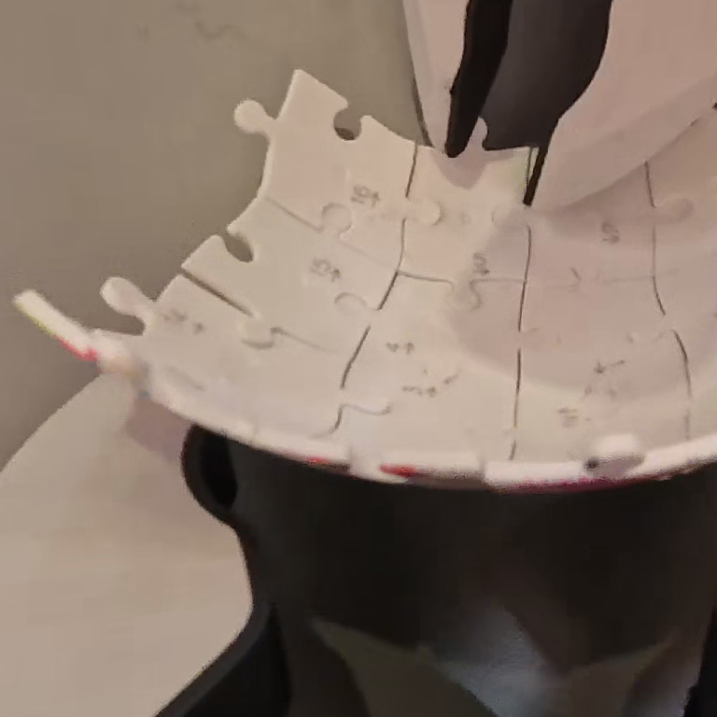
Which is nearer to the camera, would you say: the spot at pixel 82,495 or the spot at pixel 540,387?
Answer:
spot at pixel 82,495
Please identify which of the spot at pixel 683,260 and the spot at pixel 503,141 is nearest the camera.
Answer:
spot at pixel 683,260
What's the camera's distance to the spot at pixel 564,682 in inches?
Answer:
5
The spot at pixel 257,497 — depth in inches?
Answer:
6
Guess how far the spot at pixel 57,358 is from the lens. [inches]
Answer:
6
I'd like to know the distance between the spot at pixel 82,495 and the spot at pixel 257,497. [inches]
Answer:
2
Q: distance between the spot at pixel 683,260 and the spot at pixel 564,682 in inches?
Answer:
3
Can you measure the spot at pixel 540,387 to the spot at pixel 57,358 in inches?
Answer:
3
